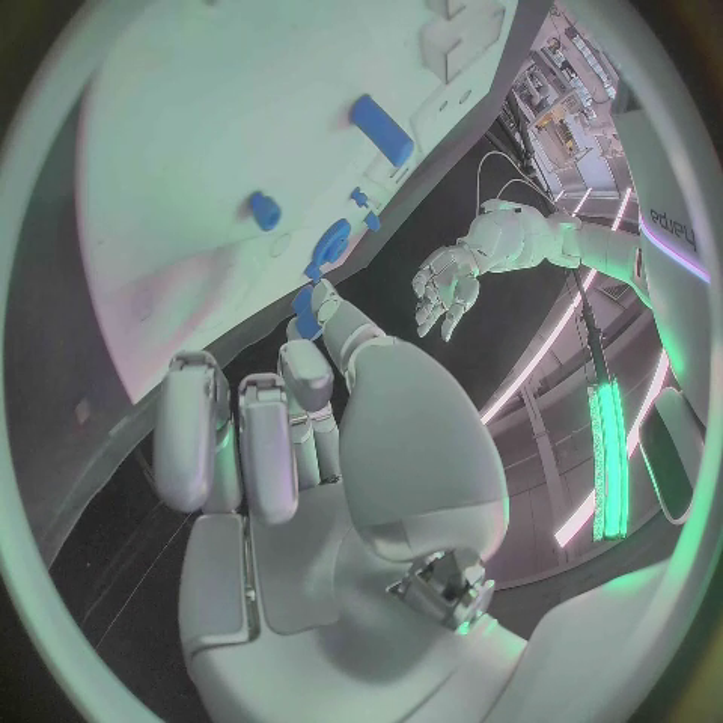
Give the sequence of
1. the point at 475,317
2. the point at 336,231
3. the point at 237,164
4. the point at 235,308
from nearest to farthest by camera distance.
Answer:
the point at 237,164
the point at 235,308
the point at 336,231
the point at 475,317

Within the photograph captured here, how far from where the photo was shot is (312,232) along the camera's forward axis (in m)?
0.197

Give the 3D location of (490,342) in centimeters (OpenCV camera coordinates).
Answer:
(87.3, -9.7, 113.6)

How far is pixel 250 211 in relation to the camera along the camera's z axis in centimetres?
8.7

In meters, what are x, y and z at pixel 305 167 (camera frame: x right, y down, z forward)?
(-0.028, -0.088, 0.094)

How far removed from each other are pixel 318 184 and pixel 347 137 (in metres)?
0.032

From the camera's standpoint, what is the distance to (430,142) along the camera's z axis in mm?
208

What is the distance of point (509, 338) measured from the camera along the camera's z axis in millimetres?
1121

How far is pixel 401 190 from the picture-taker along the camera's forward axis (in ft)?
1.088

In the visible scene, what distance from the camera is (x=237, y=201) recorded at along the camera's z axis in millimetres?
74

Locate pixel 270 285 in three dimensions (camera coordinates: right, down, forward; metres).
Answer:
(-0.093, -0.068, 0.210)

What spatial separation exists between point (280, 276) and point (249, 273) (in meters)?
0.067

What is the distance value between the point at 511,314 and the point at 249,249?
1.466 m

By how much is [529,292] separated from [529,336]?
244 mm

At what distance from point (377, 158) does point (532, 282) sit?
146.9 centimetres

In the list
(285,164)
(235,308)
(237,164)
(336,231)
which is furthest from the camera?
(336,231)

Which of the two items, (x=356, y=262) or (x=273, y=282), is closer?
(x=273, y=282)

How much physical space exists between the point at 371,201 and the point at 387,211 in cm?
15.8

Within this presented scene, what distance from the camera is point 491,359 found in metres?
1.164

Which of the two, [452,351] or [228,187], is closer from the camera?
[228,187]

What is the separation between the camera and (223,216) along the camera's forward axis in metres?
0.073

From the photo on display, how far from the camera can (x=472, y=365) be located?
1.180 m
